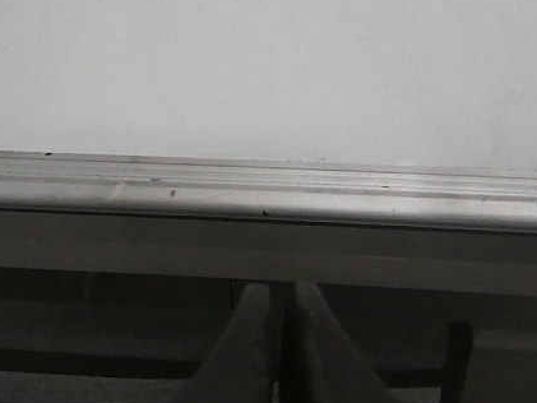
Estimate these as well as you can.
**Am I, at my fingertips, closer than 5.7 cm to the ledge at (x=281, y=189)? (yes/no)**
No

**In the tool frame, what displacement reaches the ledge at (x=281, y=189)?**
0.2 cm right, 2.0 cm down, 10.9 cm forward

